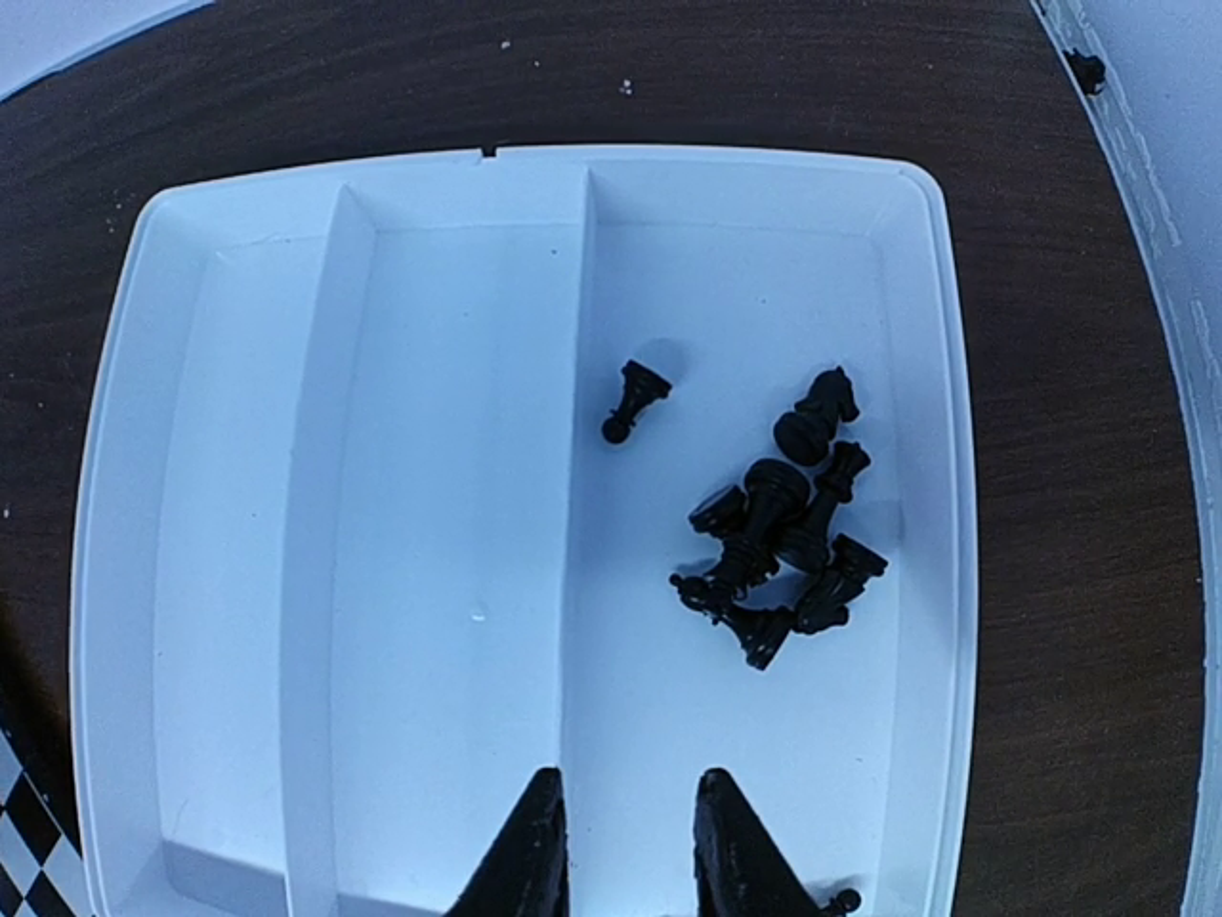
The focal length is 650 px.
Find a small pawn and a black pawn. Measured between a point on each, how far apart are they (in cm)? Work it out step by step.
Small pawn: at (804, 539), depth ≈ 17.4 cm
Black pawn: at (646, 386), depth ≈ 18.6 cm
Offset in the image plane ≈ 6.1 cm
Depth offset = 18.6 - 17.4 = 1.2 cm
Distance = √(offset in the image plane² + depth offset²) = √(6.1² + 1.2²) = 6.2 cm
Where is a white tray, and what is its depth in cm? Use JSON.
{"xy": [371, 593], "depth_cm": 19.0}
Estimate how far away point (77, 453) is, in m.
0.207
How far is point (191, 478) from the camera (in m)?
0.199
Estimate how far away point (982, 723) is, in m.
0.178
